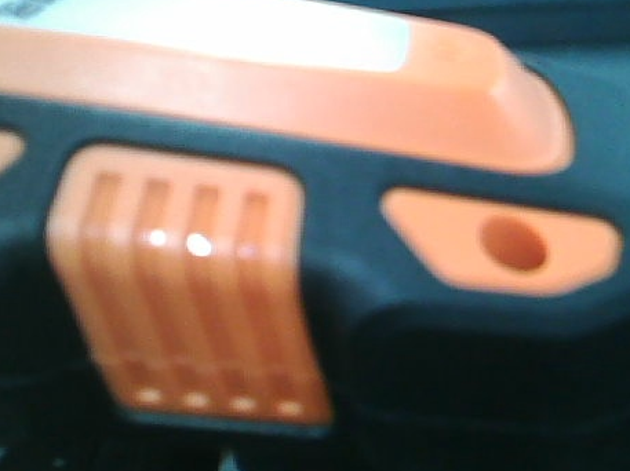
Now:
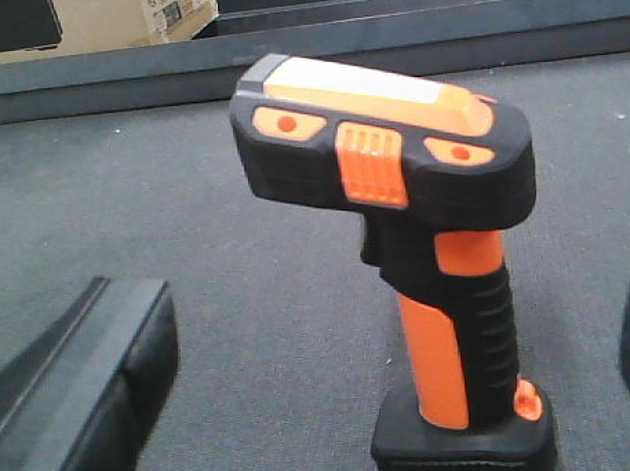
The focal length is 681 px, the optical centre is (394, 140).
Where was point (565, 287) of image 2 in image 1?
hidden
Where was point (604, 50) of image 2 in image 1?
[598, 37]
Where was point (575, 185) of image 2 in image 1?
hidden
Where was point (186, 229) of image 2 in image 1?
hidden
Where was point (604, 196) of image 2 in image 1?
hidden
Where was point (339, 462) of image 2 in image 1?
out of view
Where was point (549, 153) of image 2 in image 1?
hidden
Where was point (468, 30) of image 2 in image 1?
[436, 1]
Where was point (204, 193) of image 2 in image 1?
hidden
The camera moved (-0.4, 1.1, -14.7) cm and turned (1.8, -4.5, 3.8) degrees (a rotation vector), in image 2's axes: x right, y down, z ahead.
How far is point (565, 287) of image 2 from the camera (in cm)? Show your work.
In image 1: hidden, so can't triangulate
Depth ≈ 40.9 cm
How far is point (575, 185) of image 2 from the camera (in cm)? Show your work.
In image 1: hidden, so can't triangulate
Depth ≈ 51.8 cm
